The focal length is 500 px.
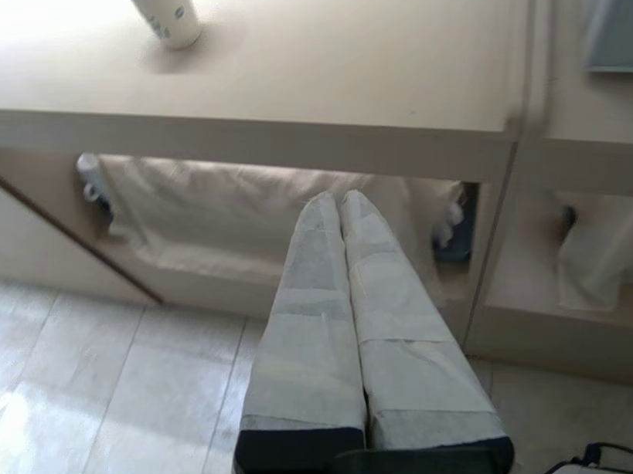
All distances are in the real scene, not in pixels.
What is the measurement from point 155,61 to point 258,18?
0.449ft

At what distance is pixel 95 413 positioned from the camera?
1.390m

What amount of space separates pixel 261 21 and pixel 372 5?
0.133 meters

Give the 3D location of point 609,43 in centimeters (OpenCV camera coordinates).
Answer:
(25.2, -16.7, 44.0)

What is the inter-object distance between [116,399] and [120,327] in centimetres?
20.6

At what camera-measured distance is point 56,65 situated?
25.55 inches

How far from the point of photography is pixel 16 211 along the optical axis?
37.80 inches

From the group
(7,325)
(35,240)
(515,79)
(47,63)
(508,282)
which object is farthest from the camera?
(7,325)

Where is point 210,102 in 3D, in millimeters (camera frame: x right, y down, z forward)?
(-119, -152, 561)

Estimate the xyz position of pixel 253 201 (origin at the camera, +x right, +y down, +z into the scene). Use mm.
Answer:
(-116, -67, 931)

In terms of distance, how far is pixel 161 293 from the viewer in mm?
1361

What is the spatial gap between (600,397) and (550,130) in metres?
0.946

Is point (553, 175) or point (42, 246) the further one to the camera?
point (42, 246)

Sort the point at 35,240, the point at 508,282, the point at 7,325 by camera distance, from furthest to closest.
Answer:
1. the point at 7,325
2. the point at 35,240
3. the point at 508,282

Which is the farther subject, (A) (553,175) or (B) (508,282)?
(B) (508,282)

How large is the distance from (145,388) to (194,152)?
0.984 m

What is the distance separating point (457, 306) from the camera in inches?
36.72

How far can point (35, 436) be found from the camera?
1.401m

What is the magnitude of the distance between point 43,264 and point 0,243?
12.7cm

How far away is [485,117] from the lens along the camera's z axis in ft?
1.581

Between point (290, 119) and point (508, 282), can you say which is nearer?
point (290, 119)

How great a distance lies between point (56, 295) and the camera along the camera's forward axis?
1.565m

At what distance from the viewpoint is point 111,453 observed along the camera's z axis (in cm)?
133.8
